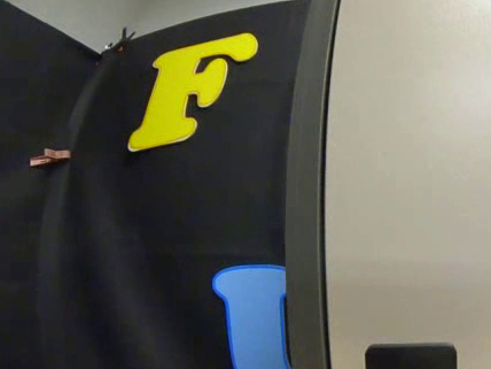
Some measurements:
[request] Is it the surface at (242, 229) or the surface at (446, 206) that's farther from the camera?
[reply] The surface at (242, 229).
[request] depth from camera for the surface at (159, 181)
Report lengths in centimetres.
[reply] 77.2 cm.
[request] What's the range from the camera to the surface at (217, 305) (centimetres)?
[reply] 65.2 cm.
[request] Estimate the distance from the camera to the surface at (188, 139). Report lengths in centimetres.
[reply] 78.0 cm.
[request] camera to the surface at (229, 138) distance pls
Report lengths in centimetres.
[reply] 74.7 cm.
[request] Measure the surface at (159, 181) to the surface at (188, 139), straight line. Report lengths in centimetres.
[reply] 10.9 cm.
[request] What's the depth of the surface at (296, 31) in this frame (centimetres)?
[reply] 79.6 cm.
